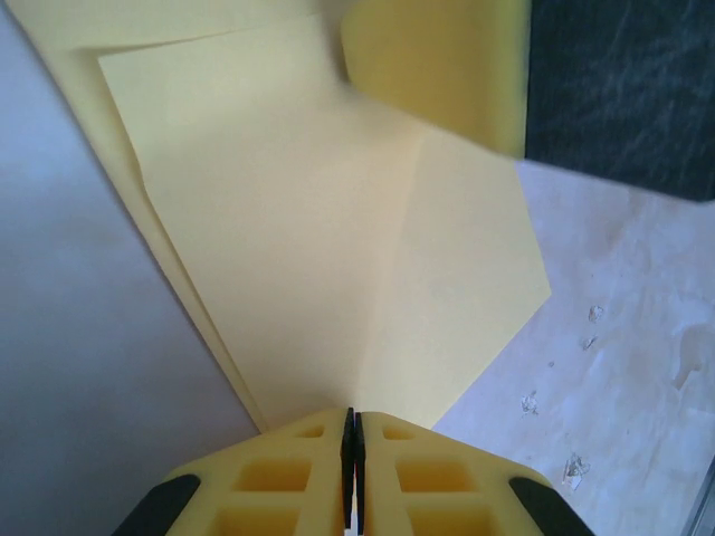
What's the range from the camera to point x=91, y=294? It's roughly 6.8 centimeters from the lens.
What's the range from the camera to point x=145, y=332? It's roughly 7.2 centimeters from the lens.
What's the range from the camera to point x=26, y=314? It's roughly 6.3 centimeters from the lens.
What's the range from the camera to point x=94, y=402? It's roughly 6.8 centimeters from the lens.
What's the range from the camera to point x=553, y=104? It's roughly 6.5 centimeters from the lens.
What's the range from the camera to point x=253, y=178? It's roughly 8.2 centimeters from the lens.
